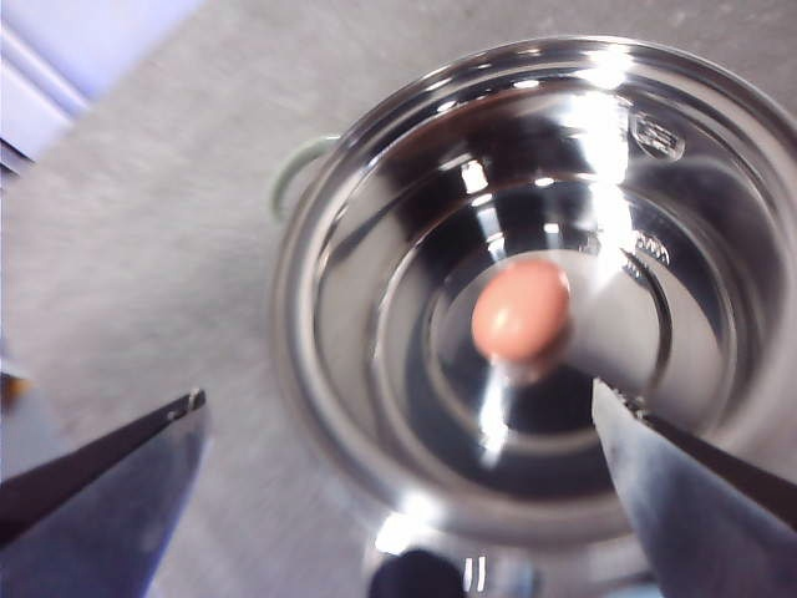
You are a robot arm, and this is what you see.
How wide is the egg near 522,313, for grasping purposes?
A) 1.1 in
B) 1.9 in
B)
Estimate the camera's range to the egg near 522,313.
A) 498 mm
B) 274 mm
B)
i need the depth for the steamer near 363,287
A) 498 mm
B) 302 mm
B)
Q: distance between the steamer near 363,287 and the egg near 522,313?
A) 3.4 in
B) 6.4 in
A)
